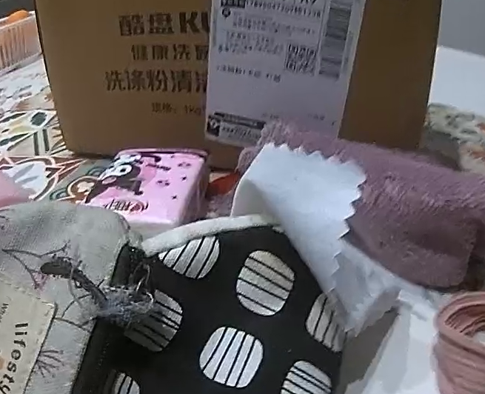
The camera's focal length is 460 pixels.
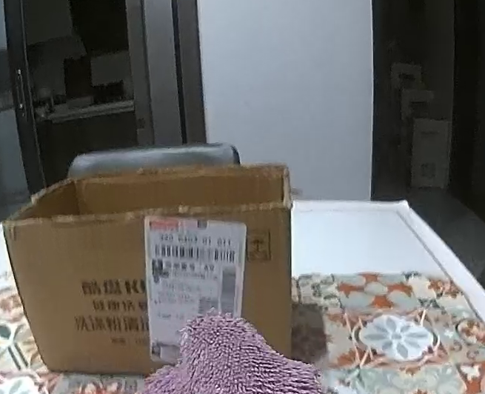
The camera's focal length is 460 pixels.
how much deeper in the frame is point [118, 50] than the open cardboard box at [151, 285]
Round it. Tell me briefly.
Approximately 327 centimetres.

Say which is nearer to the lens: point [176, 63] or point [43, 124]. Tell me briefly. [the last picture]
Point [176, 63], by the look of it.

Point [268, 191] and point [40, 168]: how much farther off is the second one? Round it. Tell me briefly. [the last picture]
Around 133 centimetres deeper.

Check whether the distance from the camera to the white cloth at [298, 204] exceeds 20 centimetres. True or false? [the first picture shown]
False.

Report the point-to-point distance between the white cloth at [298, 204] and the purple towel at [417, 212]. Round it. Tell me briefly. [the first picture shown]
That's roughly 7 centimetres.

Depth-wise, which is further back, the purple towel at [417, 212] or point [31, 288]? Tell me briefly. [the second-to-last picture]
Farther: the purple towel at [417, 212]

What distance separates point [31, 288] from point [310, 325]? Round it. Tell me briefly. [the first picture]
I get 8 centimetres.

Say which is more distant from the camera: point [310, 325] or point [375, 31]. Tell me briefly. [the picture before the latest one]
I think point [375, 31].

